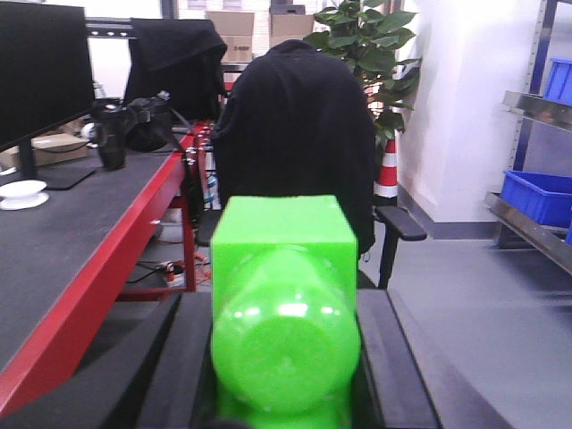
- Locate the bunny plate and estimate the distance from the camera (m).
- I can't tell, because I don't see any bunny plate.
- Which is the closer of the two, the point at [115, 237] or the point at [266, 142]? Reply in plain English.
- Of the point at [266, 142] and the point at [115, 237], the one nearer the lens is the point at [115, 237].
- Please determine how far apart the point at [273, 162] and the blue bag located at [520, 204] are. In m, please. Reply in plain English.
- I can't find the blue bag in this picture.
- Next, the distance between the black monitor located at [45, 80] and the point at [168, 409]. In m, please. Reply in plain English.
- The black monitor located at [45, 80] and the point at [168, 409] sit about 1.24 m from each other.
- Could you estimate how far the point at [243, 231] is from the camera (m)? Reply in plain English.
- The depth of the point at [243, 231] is 0.10 m.
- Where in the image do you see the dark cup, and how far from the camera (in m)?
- [112, 134], 1.28 m
